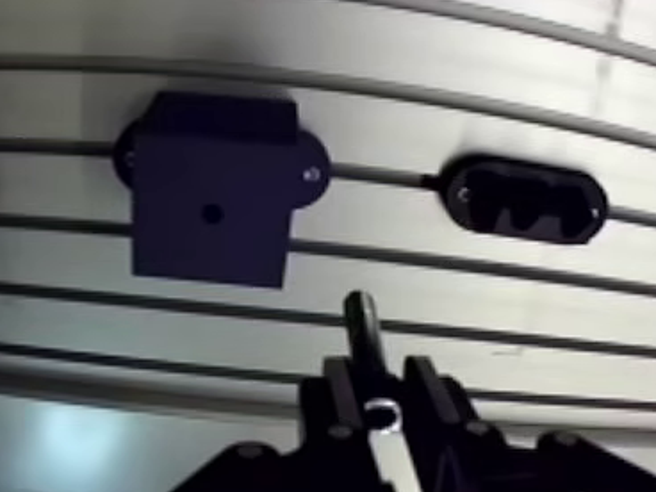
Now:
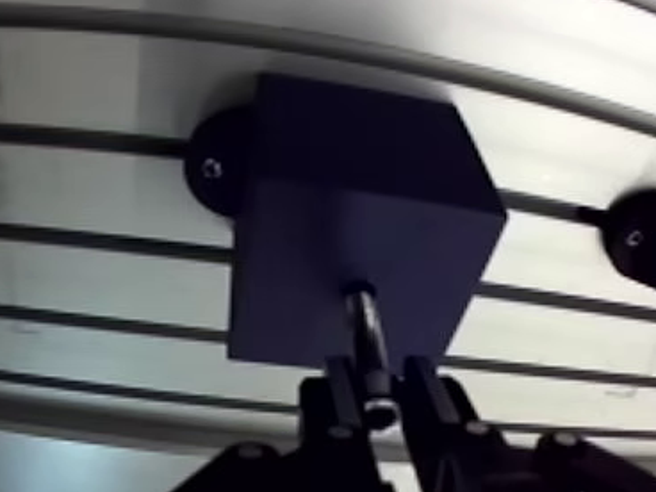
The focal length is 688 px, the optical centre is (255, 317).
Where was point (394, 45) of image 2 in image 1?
[250, 63]
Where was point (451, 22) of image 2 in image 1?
[290, 43]
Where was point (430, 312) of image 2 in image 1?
[266, 229]
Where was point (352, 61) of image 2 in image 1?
[220, 78]
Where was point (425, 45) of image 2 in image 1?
[272, 61]
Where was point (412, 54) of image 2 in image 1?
[264, 68]
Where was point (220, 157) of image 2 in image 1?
[134, 151]
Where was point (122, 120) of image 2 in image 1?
[72, 131]
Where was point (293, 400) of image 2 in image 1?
[221, 362]
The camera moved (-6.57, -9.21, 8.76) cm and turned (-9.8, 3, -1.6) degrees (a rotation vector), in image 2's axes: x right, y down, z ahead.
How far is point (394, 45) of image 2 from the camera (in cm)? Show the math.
Same point in image 1: (250, 63)
Lens distortion: too large to triangulate
Depth by eye ~ 22.2 cm
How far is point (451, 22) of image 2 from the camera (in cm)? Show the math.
Same point in image 1: (290, 43)
Lens distortion: too large to triangulate
Depth by eye ~ 21.5 cm
